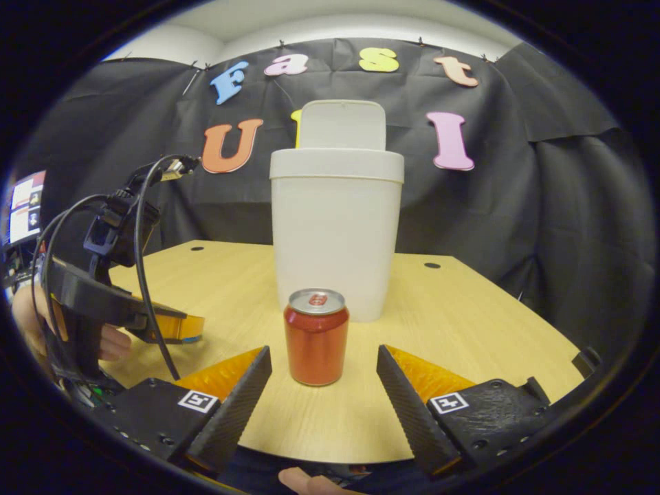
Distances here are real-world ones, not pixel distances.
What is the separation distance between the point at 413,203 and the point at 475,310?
1.698ft

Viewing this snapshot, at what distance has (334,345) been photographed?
19.1cm

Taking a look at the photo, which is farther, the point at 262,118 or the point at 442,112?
the point at 262,118

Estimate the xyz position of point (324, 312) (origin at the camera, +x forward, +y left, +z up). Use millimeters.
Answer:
(187, 5, -65)

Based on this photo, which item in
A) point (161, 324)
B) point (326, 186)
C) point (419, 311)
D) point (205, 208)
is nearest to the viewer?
point (161, 324)

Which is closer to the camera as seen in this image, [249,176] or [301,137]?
[301,137]

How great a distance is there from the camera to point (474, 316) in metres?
0.346

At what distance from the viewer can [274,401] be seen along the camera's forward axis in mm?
172

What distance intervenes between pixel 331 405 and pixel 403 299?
0.311 m

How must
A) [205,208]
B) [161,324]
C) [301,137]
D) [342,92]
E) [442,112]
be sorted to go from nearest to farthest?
1. [161,324]
2. [301,137]
3. [442,112]
4. [342,92]
5. [205,208]

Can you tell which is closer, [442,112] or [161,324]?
[161,324]

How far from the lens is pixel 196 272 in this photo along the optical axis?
1.739 feet

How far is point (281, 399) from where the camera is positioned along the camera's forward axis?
0.578 feet

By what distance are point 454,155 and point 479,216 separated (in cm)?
29.0

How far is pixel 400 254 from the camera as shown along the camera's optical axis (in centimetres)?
81.1

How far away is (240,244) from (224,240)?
0.116m

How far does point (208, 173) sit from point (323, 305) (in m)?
0.975

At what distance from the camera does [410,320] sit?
349 millimetres

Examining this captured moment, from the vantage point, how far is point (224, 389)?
0.080 meters

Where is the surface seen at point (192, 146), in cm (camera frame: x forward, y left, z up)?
(84.0, 69.6, 59.7)

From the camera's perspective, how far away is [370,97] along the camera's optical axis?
0.715 m

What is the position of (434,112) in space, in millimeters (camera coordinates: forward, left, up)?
(664, -431, 641)

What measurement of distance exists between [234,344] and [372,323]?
22.6 cm
